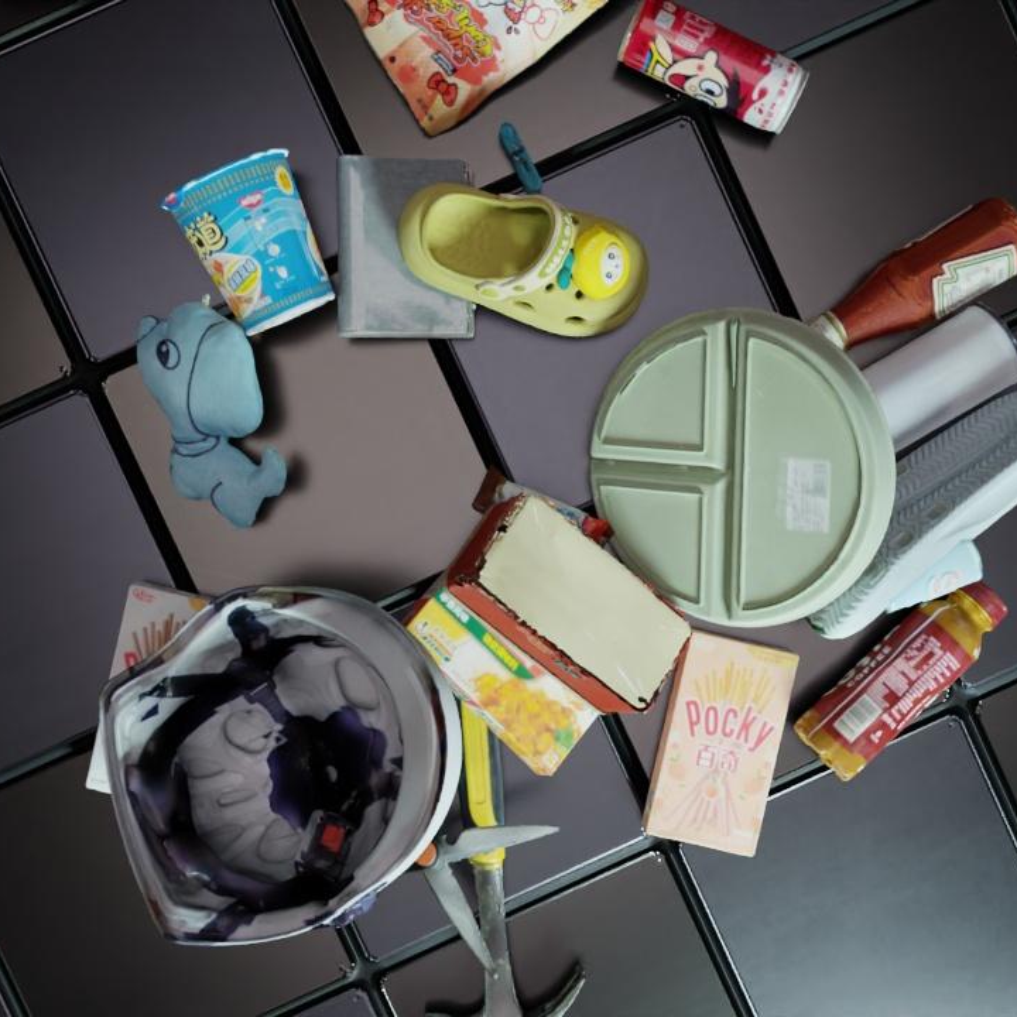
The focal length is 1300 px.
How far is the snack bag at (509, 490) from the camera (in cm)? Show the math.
Endpoints: (480, 485), (603, 546)
Actual size: about 10.2 cm
Apparent size = sqrt((603 - 480)^2 + (546 - 485)^2) = 137 px
Distance = focal length * actual size / apparent size = 1300 * 10.2 / 137 = 96.8 cm
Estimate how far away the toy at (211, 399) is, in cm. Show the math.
Endpoints: (179, 305), (245, 527)
Actual size: about 16.8 cm
Apparent size = sqrt((245 - 179)^2 + (527 - 305)^2) = 232 px
Distance = focal length * actual size / apparent size = 1300 * 16.8 / 232 = 94.1 cm
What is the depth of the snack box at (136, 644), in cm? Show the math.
Endpoints: (186, 592), (86, 788)
Actual size: about 16.4 cm
Apparent size = sqrt((186 - 86)^2 + (788 - 592)^2) = 220 px
Distance = focal length * actual size / apparent size = 1300 * 16.4 / 220 = 96.9 cm
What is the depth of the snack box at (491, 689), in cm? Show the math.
Endpoints: (411, 612), (573, 748)
Actual size: about 15.4 cm
Apparent size = sqrt((573 - 411)^2 + (748 - 612)^2) = 212 px
Distance = focal length * actual size / apparent size = 1300 * 15.4 / 212 = 94.4 cm
